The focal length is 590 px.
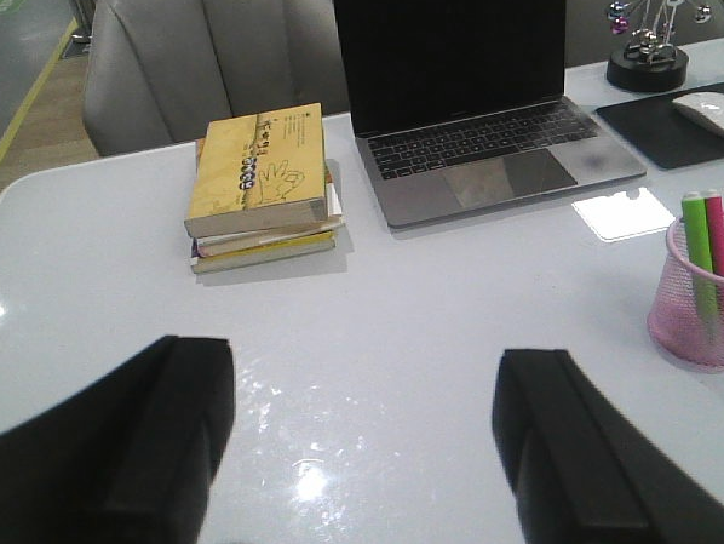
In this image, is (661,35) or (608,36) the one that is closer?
(661,35)

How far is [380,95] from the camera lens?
77.3cm

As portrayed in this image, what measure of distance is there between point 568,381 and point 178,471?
0.062 meters

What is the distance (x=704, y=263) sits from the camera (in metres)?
0.457

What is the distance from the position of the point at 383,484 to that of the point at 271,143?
1.353 feet

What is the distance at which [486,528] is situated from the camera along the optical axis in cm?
40.7

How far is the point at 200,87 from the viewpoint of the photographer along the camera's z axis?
1054 millimetres

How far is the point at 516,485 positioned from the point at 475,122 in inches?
29.13

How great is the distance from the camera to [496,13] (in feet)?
2.446

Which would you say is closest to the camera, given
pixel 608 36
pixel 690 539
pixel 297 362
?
pixel 690 539

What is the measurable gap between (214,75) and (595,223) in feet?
2.398

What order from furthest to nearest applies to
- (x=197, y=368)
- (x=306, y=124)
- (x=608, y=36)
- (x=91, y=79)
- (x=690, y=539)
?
(x=608, y=36), (x=91, y=79), (x=306, y=124), (x=197, y=368), (x=690, y=539)

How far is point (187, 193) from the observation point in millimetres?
754

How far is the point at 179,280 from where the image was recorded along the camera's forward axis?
2.071 feet

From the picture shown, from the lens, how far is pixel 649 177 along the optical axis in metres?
0.673

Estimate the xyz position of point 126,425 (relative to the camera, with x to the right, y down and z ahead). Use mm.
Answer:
(-33, 21, 85)

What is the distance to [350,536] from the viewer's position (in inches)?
16.29

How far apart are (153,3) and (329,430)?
0.837m

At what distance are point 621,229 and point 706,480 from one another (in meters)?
0.274

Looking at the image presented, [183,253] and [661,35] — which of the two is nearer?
[183,253]

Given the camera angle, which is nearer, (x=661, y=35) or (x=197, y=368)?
(x=197, y=368)

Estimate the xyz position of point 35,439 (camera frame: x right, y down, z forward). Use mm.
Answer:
(-42, 21, 78)

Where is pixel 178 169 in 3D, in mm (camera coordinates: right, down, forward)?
(-247, -139, 801)
